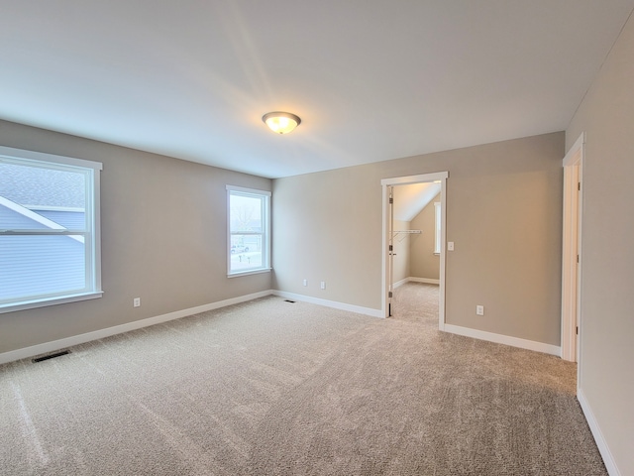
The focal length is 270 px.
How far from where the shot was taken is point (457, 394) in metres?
2.27

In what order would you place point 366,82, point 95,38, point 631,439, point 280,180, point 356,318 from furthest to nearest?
point 280,180 → point 356,318 → point 366,82 → point 95,38 → point 631,439

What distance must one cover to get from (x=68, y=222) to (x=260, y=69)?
3.07 m

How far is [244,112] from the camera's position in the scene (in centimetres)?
254

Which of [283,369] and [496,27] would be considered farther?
[283,369]

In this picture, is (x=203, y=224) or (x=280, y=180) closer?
(x=203, y=224)

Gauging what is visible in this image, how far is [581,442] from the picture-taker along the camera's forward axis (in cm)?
175

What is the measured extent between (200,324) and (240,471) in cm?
268

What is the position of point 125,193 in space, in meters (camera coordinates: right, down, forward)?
(-2.57, -0.59, 3.64)

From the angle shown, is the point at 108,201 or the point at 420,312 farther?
the point at 420,312

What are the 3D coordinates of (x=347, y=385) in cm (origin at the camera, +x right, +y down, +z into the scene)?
(27, 130, 240)

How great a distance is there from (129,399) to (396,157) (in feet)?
13.5

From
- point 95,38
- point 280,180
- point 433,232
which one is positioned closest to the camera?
point 95,38

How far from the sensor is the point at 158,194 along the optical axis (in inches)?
157

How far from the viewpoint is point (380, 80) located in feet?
6.61

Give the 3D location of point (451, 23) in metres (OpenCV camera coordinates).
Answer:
(0.72, -1.15, 1.45)

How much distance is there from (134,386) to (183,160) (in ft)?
10.5

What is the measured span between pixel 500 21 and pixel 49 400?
159 inches

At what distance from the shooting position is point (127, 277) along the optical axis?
12.1 ft

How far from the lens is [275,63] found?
1.81m

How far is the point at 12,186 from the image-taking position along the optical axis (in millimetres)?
2881

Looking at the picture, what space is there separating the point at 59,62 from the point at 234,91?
1116 millimetres

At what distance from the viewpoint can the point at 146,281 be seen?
3.87 meters
